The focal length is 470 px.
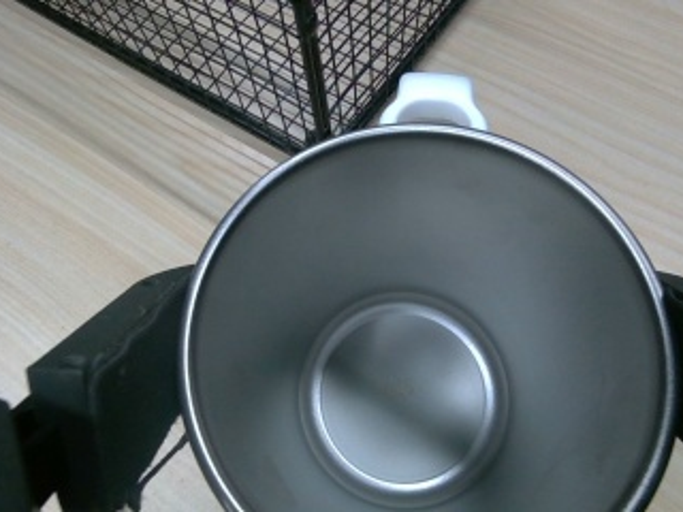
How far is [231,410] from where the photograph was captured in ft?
0.287

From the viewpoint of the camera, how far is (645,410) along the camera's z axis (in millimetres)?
74

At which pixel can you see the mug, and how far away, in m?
(421,321), 0.119 m

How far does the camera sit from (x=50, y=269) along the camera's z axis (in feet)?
0.734

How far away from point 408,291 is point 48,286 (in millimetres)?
183

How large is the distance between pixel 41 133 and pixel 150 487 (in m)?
0.190

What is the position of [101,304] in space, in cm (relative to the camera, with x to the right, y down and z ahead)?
(-10.7, 2.2, 21.5)

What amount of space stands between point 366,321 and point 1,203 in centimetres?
21.6

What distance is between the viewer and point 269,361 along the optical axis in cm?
10.1

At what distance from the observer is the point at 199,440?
0.076 meters

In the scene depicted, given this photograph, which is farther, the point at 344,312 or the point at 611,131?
the point at 611,131

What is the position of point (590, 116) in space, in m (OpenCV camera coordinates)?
(0.133, -0.075, 0.238)

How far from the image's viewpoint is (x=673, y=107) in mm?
236

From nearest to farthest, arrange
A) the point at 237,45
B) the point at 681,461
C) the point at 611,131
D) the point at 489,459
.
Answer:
1. the point at 489,459
2. the point at 681,461
3. the point at 611,131
4. the point at 237,45

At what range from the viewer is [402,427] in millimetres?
110

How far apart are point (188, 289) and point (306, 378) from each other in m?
0.043

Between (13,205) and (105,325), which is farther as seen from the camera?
(13,205)

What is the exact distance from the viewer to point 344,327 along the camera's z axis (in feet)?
0.389
